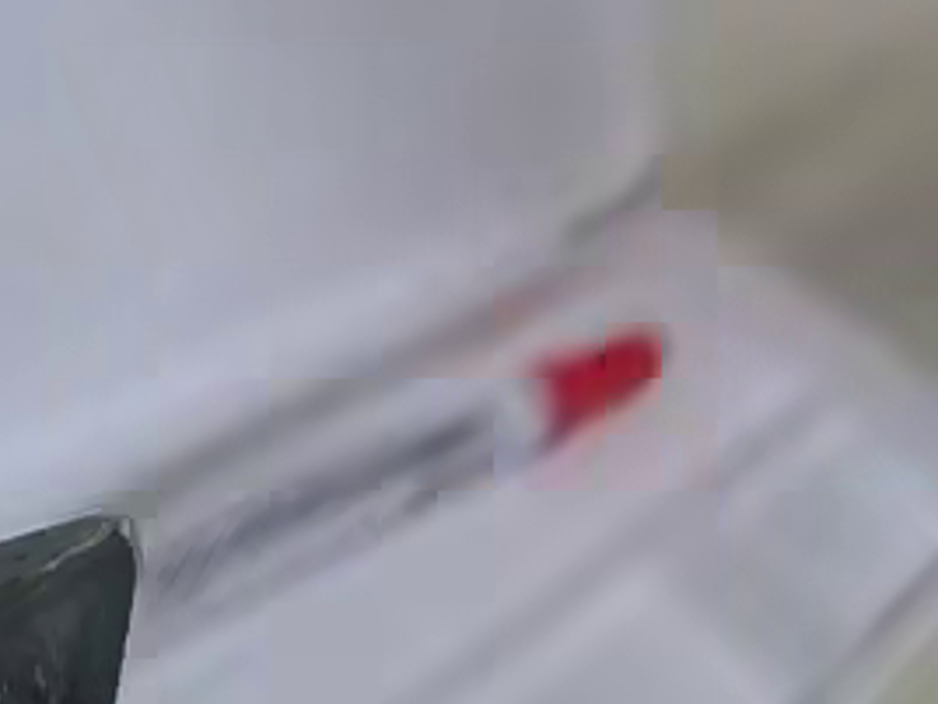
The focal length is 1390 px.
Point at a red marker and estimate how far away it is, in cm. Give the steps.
Pixel: (341, 488)
Edge pixels: (371, 415), (416, 514)
Apparent size = √((416 - 371)² + (514 - 415)²) = 109 px
Actual size ≈ 1.7 cm
Distance = focal length × actual size / apparent size = 1390 × 1.7 / 109 = 21.7 cm
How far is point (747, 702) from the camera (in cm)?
19.5
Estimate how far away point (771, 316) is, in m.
0.256
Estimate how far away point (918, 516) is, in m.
0.230
